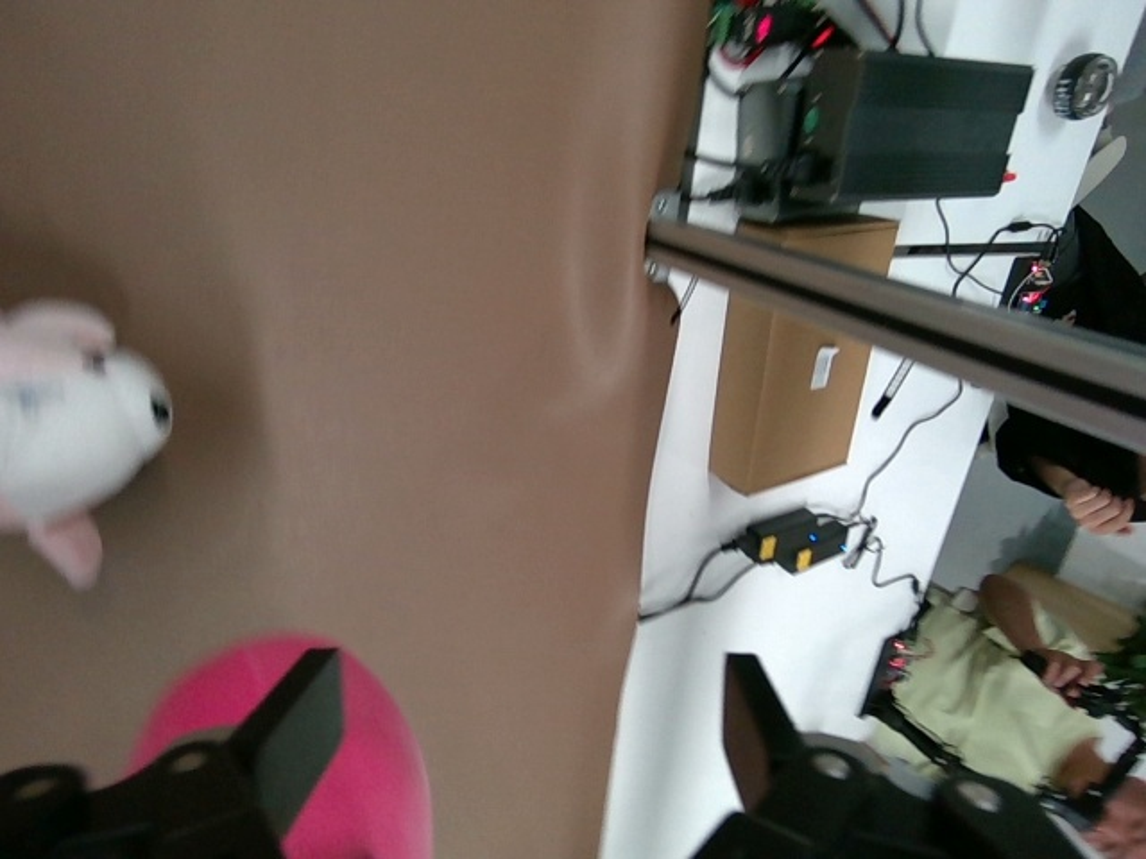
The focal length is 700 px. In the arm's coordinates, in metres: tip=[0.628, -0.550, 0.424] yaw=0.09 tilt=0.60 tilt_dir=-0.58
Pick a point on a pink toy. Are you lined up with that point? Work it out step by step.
Pink toy: at (85, 407)
Spot straight below the gripper: (287, 306)
Error right in the picture ≈ -0.115 m
Error up in the picture ≈ -0.002 m
Picture right, in the arm's axes = (cos(yaw), sin(yaw)) = (cos(0.09), sin(0.09)) = (0.996, 0.090)
Picture up, in the arm's axes = (-sin(yaw), cos(yaw)) = (-0.090, 0.996)
Move = error right × picture right + error up × picture up = -0.115 × (0.996, 0.090) + (-0.002) × (-0.090, 0.996) = (-0.114, -0.012) m
Goal = tip + move = (0.628, -0.550) + (-0.114, -0.012) = (0.514, -0.562) m
Length of the move = √((-0.114)² + (-0.012)²) = 0.115 m
Lined up (within 0.02 m)? 0.115 ≥ 0.02, so no
